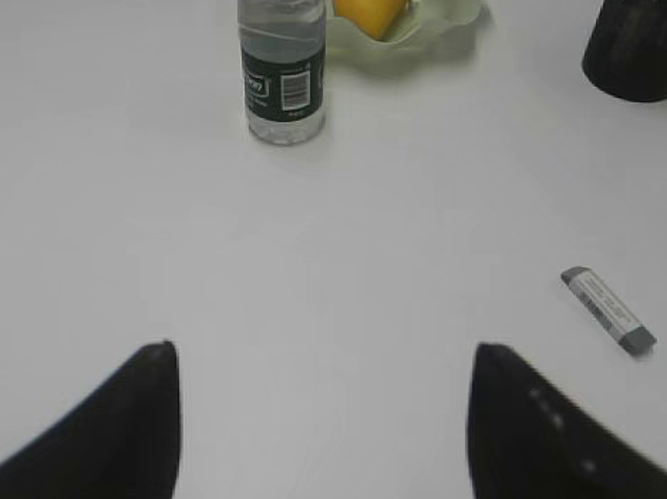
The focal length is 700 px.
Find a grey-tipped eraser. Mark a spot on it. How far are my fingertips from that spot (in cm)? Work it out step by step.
Where the fingertips would meet: pixel (322, 413), depth ≈ 12.0 cm
Grey-tipped eraser: pixel (609, 312), depth ≈ 41.6 cm
Ahead = object depth − fingertip depth = 41.6 − 12.0 = 29.6 cm
Right of the fingertips ≈ 17.6 cm
Down from the fingertips ≈ 2.7 cm
Straight-line distance = √(ahead² + right² + down²) = √(29.6² + 17.6² + 2.7²) = 34.5 cm
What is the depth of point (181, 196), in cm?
48.4
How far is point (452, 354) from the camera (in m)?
0.406
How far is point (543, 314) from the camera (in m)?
0.425
